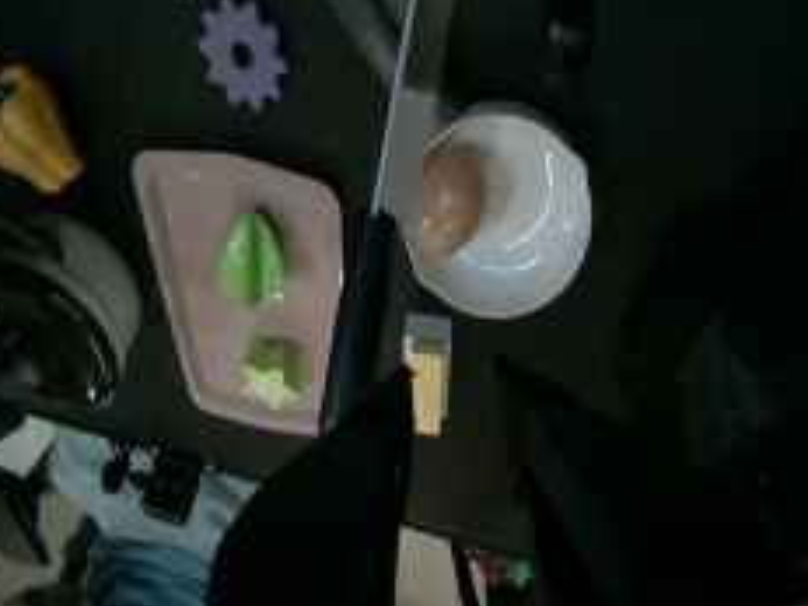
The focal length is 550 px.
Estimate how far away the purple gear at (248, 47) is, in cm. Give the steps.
Actual size ≈ 4.9 cm
Edge pixels: (210, 81), (271, 28)
Apparent size = √((271 - 210)² + (81 - 28)²) = 81 px
Depth = focal length × actual size / apparent size = 550 × 4.9 / 81 = 33.3 cm
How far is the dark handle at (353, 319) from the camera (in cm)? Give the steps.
Actual size ≈ 1.2 cm
Edge pixels: (336, 317), (381, 324)
Apparent size = √((381 - 336)² + (324 - 317)²) = 46 px
Depth = focal length × actual size / apparent size = 550 × 1.2 / 46 = 14.3 cm
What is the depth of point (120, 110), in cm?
36.1
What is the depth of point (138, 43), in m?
0.33
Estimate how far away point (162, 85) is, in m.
0.35
